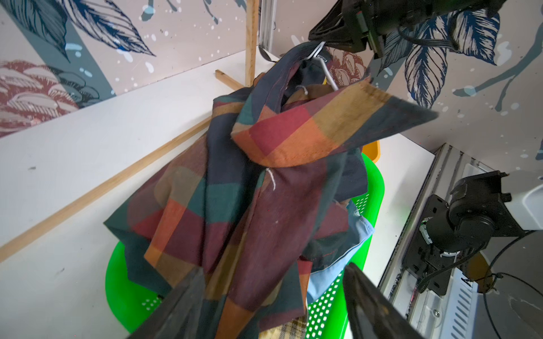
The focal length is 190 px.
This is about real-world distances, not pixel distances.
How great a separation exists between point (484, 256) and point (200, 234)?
53.5 centimetres

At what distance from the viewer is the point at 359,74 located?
631 mm

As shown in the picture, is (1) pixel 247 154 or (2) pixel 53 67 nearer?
(1) pixel 247 154

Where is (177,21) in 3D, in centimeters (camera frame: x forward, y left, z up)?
(56.0, 27.4, 39.6)

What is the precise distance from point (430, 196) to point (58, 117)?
904 millimetres

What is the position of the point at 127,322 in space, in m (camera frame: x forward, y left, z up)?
(0.191, 0.143, -0.147)

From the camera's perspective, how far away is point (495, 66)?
426 millimetres

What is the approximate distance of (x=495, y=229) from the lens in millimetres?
263

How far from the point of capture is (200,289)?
94 mm

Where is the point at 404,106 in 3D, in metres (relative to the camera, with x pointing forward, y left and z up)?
(0.122, -0.086, 0.035)

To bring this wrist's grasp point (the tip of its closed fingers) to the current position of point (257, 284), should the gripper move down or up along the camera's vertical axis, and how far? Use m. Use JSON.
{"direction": "down", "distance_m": 0.026}

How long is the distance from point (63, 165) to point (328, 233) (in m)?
0.504

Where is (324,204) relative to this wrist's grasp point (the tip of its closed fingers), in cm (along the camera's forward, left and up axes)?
(4.8, -4.1, 2.3)

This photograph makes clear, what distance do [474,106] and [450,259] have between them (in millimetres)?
376

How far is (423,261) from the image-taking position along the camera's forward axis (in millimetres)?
344

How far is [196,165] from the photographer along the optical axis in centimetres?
19.2

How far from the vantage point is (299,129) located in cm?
15.6

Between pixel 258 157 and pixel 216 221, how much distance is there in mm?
61

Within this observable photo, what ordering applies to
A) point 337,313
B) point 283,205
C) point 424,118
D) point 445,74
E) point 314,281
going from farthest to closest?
point 445,74, point 314,281, point 337,313, point 283,205, point 424,118

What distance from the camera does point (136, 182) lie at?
370mm

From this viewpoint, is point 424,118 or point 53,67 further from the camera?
point 53,67

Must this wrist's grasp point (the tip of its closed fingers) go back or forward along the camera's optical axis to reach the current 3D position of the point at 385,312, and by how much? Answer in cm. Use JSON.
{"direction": "back", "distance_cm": 3.3}

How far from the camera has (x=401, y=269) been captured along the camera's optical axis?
0.346 meters

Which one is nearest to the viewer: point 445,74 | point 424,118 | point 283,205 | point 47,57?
point 424,118

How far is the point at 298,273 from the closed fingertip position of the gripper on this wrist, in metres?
0.106

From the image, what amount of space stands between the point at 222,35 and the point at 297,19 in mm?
270

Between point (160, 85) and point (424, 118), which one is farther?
point (160, 85)
